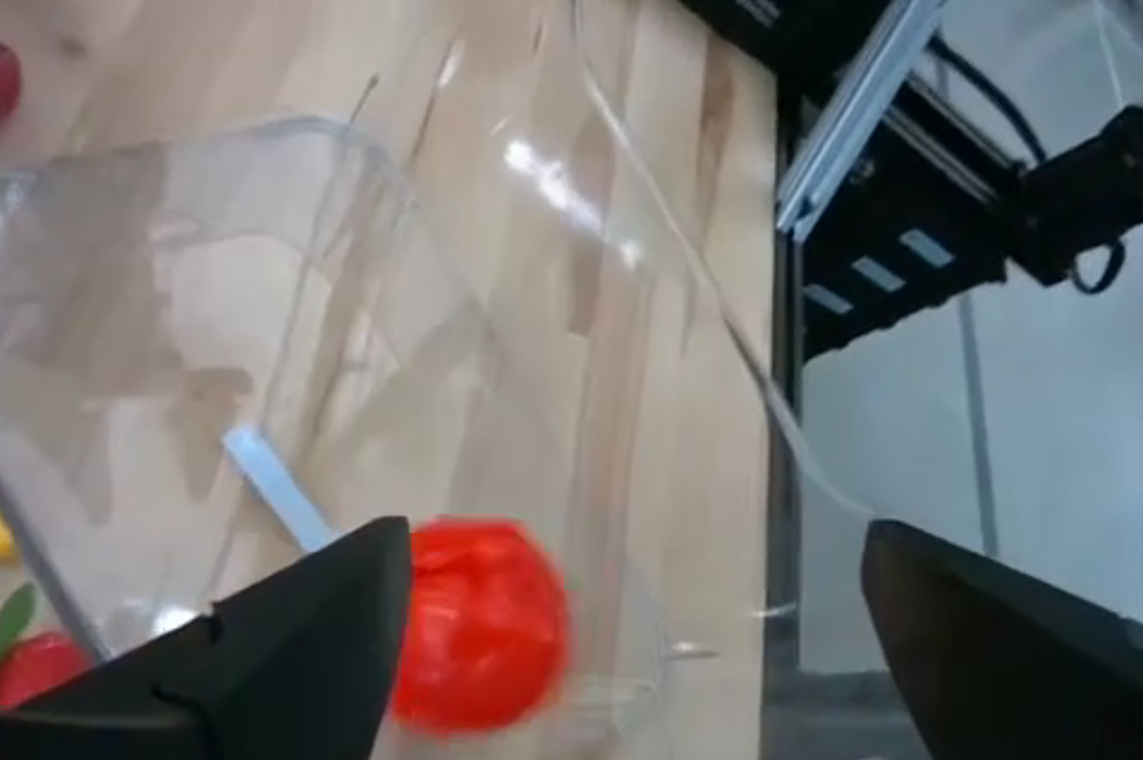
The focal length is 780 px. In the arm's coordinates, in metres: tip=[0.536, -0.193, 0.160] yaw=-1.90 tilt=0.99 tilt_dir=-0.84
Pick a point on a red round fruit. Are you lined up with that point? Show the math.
Red round fruit: pixel (477, 624)
Going straight down, the gripper lands at: (310, 671)
Error right in the picture ~ 0.020 m
Error up in the picture ~ 0.006 m
Picture right, in the arm's axes = (cos(yaw), sin(yaw)) = (cos(-1.90), sin(-1.90)) = (-0.323, -0.946)
Picture up, in the arm's axes = (-sin(yaw), cos(yaw)) = (0.946, -0.323)
Move = error right * picture right + error up * picture up = 0.020 * (-0.323, -0.946) + 0.006 * (0.946, -0.323) = (-0.001, -0.021) m
Goal = tip + move = (0.536, -0.193) + (-0.001, -0.021) = (0.535, -0.214) m
Distance to move = sqrt((-0.001)**2 + (-0.021)**2) = 0.021 m
Lined up (within 0.02 m)? 0.021 >= 0.02, so no
